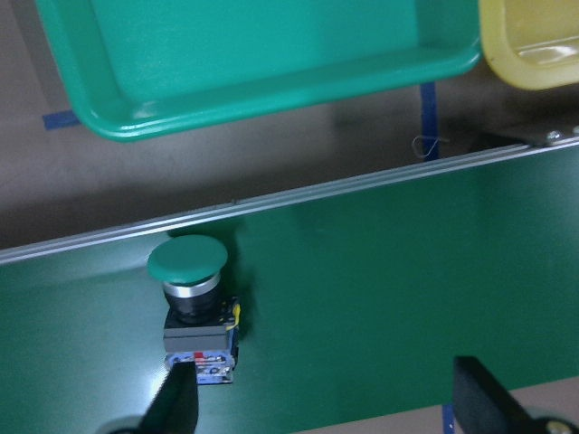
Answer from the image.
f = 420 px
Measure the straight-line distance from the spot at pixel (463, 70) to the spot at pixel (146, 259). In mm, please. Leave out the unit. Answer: 211
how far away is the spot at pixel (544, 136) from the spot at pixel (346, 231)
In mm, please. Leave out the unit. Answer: 119
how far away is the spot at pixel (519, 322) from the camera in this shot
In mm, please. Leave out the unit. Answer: 248
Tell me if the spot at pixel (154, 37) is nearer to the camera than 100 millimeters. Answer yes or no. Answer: no
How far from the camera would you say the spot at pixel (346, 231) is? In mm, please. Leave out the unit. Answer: 228
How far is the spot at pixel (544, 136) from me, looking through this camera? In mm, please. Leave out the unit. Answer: 228
